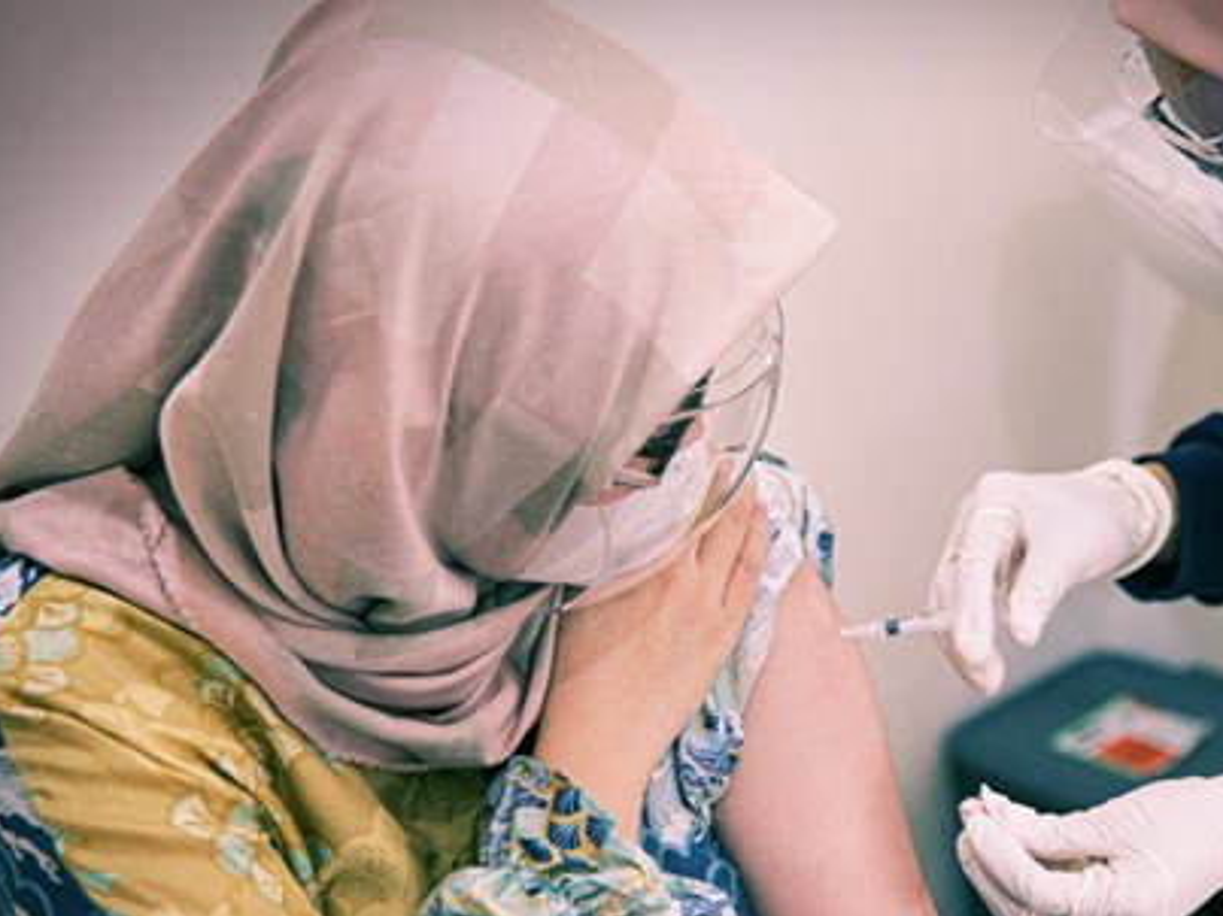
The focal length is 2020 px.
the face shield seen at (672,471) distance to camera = 1.05 m
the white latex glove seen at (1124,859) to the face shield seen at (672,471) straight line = 0.34 m
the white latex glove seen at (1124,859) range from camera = 1.14 m
